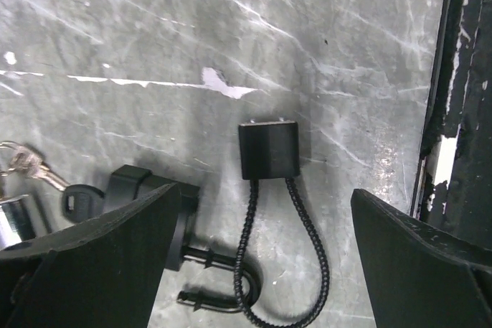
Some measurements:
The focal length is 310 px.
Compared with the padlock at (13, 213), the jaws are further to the right in the image.
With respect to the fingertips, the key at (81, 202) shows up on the left side of the frame.
